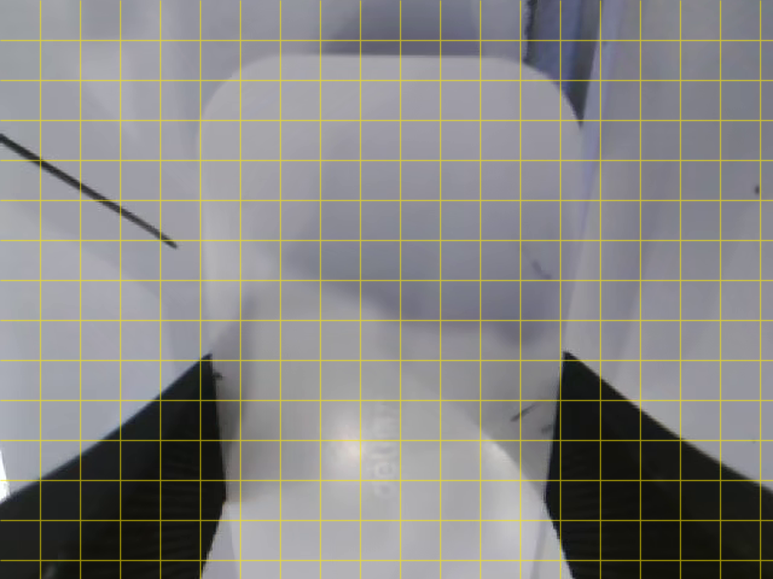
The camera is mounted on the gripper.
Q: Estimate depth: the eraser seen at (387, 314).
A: Around 4.0 in.
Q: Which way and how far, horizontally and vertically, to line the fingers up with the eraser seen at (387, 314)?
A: Right 0.0 in / up 1.0 in.
